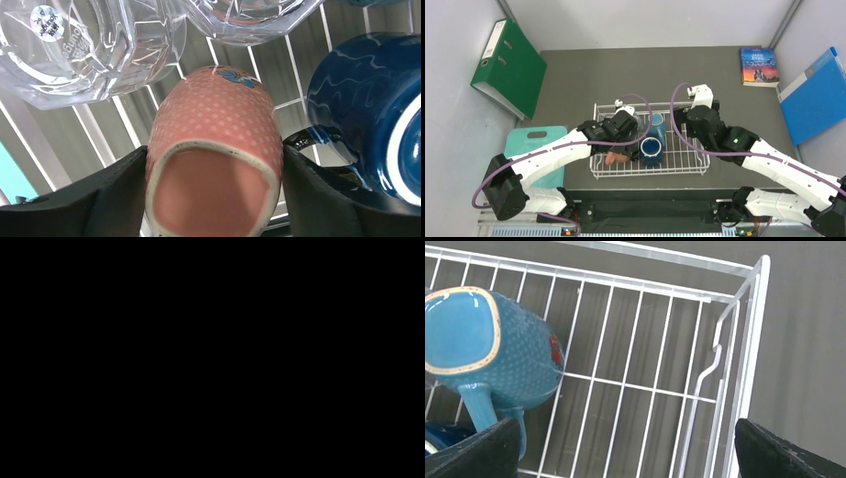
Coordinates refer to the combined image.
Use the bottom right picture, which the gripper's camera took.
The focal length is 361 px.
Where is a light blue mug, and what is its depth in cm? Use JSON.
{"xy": [489, 351], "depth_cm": 19.9}
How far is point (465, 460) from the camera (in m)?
0.100
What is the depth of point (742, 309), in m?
0.360
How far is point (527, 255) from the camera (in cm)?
36.7
